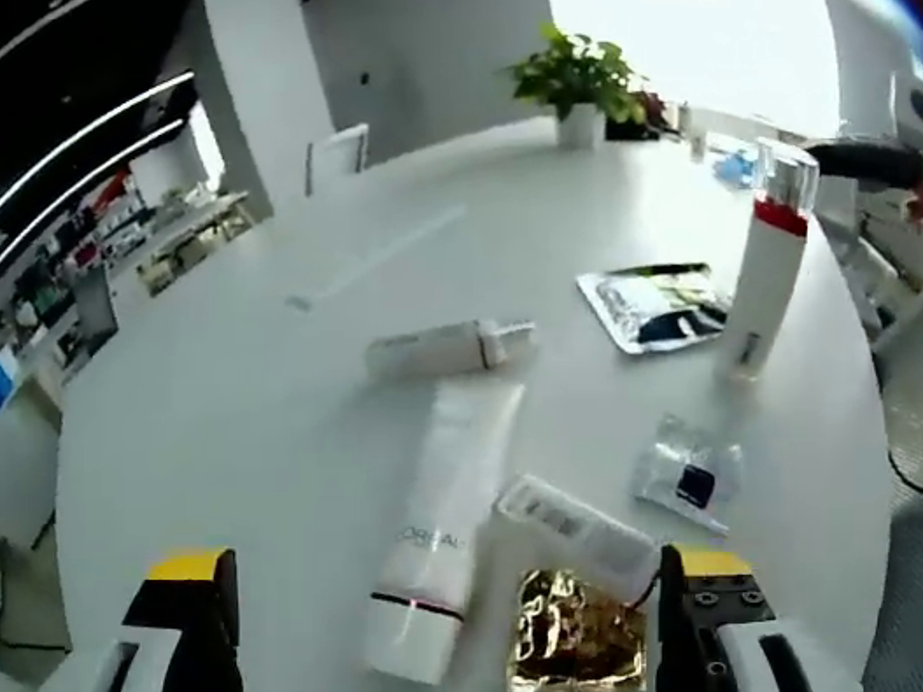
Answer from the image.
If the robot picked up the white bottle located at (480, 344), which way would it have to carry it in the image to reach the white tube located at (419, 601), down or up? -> down
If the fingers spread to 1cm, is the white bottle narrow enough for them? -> No
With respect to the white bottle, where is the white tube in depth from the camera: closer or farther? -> closer
